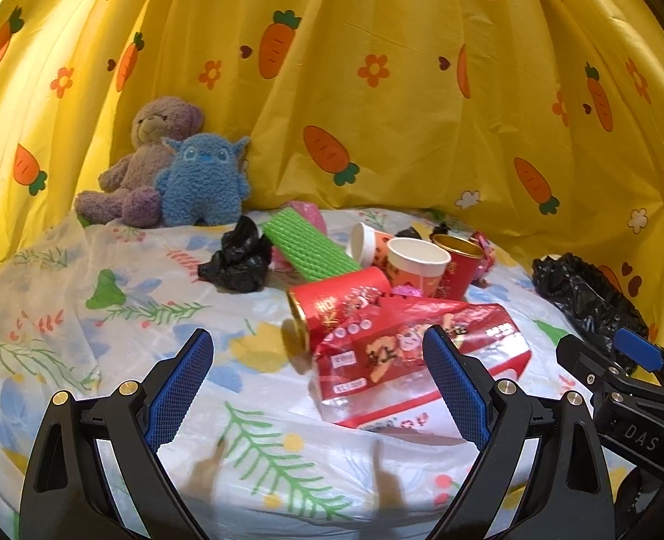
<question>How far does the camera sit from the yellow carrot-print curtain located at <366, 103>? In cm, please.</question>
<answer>53.7 cm.</answer>
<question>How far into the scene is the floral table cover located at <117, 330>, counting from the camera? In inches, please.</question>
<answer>8.1 in.</answer>
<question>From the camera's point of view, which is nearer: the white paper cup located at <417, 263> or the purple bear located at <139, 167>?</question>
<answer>The white paper cup.</answer>
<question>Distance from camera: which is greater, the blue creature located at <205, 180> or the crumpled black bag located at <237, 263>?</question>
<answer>The blue creature.</answer>
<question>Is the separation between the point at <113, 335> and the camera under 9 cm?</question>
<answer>No.</answer>
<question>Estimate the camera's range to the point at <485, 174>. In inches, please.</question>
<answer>22.4 in.</answer>
